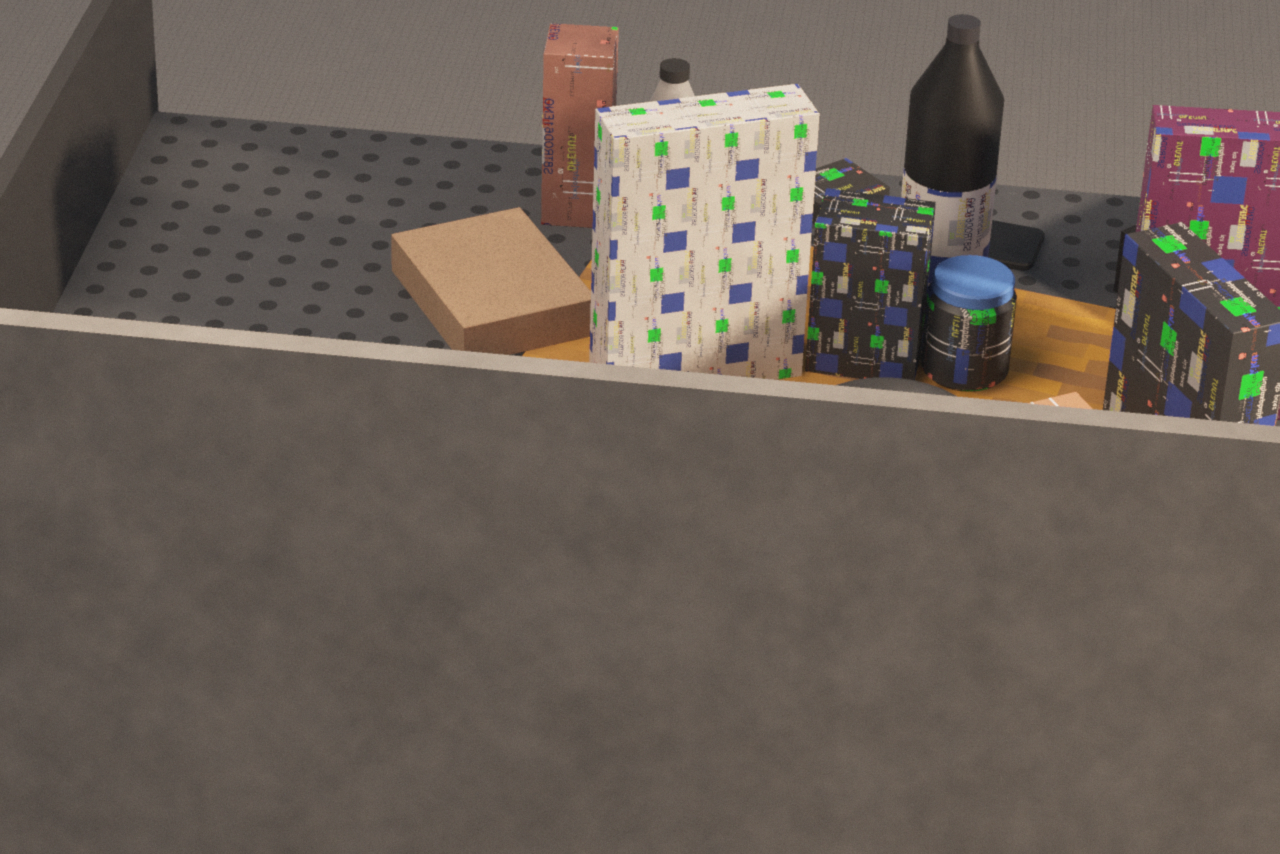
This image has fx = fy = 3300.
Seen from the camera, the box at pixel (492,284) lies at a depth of 3.14 metres.
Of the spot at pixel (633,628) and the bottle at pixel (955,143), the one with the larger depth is the bottle at pixel (955,143).
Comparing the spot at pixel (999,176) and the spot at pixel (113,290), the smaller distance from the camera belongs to the spot at pixel (113,290).
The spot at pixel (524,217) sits 3.25 metres from the camera.
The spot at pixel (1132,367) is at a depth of 2.94 metres.
